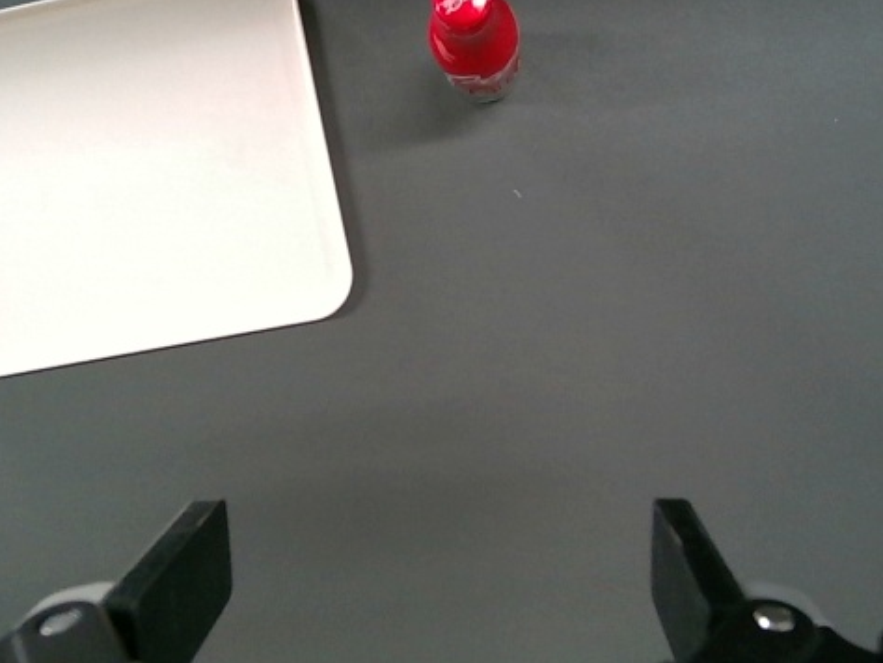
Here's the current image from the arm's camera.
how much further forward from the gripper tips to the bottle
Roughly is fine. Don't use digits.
Two hundred twenty-one millimetres.
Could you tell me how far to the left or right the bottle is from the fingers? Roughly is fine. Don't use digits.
Right by six millimetres.
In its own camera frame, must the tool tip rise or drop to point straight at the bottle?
Up.
